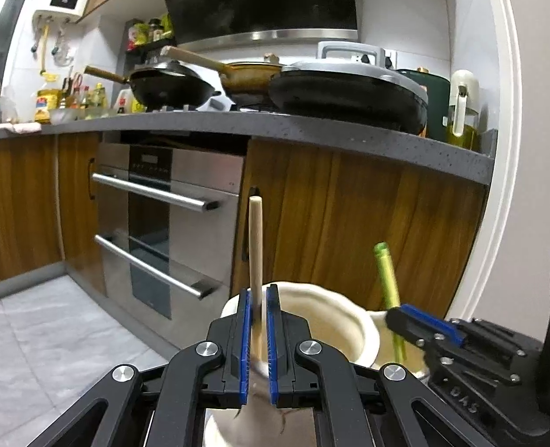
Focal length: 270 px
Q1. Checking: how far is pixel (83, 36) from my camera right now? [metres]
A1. approximately 1.126 metres

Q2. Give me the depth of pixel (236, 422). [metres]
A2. approximately 0.112 metres

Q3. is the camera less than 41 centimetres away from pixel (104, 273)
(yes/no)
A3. no

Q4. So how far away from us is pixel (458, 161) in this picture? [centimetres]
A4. approximately 32.6 centimetres

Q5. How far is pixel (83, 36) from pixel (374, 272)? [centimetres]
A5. approximately 205.1 centimetres

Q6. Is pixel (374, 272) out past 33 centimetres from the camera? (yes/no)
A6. yes

